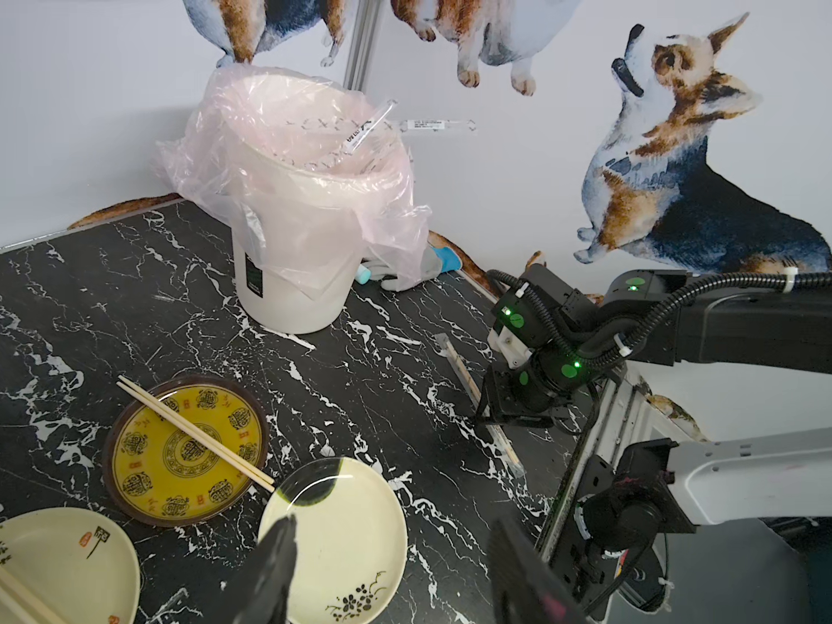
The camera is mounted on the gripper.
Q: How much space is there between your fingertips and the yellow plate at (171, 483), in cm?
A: 35.8 centimeters
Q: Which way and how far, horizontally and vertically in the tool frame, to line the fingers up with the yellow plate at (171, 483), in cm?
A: left: 21.8 centimeters and down: 20.4 centimeters
